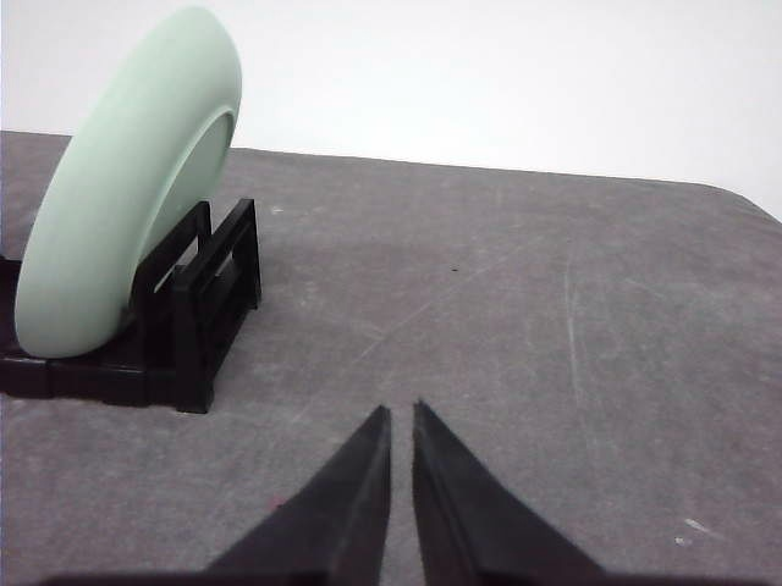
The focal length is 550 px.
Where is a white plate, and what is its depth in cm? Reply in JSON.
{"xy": [144, 158], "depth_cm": 22.4}
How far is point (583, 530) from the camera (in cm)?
25.2
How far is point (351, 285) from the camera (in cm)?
42.8
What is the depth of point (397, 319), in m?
0.391
